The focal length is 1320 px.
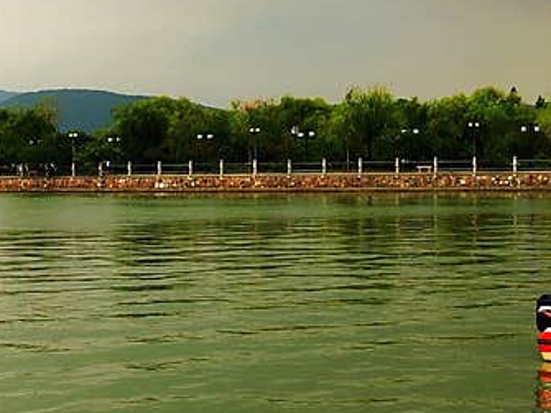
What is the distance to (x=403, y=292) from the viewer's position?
89.5 ft

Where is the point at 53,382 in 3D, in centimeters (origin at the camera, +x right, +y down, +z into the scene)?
(-292, 232, 1740)

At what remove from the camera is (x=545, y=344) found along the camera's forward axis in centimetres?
1818

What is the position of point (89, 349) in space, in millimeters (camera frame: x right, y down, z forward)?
(-2823, 2178, 20119)

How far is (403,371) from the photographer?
17865 mm

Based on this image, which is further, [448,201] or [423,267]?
[448,201]

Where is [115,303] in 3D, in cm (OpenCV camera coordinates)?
(-316, 193, 2628)

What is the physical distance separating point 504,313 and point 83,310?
26.0ft

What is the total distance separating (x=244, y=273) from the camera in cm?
3190

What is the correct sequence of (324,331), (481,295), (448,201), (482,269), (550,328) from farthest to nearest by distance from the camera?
(448,201)
(482,269)
(481,295)
(324,331)
(550,328)

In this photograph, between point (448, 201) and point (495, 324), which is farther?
point (448, 201)

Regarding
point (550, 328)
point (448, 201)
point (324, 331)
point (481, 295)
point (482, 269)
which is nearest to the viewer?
point (550, 328)

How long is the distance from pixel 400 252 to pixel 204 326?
16.3 m

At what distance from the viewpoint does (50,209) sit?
257 feet

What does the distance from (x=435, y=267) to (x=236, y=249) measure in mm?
9034

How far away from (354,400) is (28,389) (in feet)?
14.0

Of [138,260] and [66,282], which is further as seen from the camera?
[138,260]

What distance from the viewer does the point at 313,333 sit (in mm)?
21524

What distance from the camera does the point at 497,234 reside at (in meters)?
45.3

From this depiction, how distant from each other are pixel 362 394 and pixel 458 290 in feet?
37.5

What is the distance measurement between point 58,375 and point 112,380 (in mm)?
891

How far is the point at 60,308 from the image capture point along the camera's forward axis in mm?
25582

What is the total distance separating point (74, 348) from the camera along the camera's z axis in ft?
66.6
